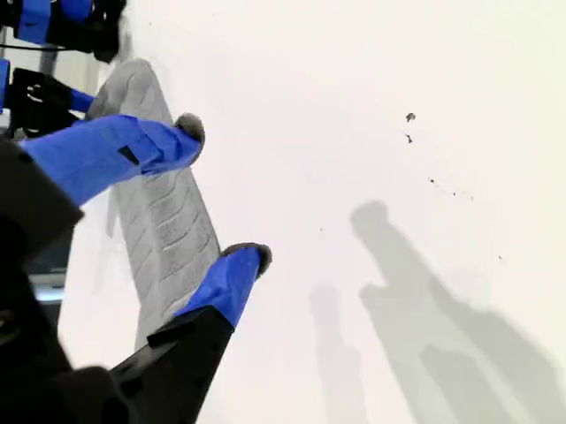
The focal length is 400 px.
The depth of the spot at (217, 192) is 0.262 m.
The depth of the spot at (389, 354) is 0.140 m.
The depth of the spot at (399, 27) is 0.146 m.
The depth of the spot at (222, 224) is 0.254 m.
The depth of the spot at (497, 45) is 0.117 m.
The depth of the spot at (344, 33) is 0.169 m.
